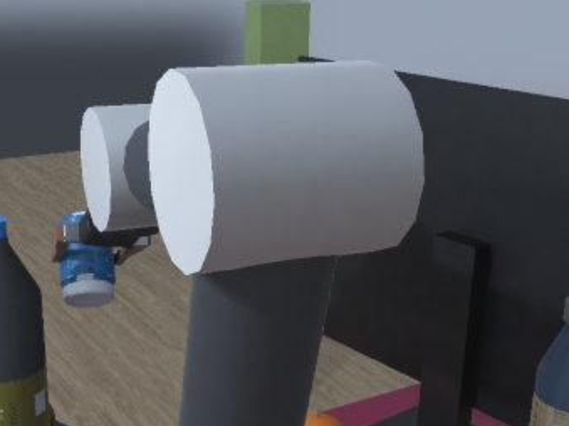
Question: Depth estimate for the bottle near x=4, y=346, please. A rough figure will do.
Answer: 35 inches

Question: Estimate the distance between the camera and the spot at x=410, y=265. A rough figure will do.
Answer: 41 inches

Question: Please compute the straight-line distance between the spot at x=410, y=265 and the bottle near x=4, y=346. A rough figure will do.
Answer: 18 inches

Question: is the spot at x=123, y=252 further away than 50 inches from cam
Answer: no

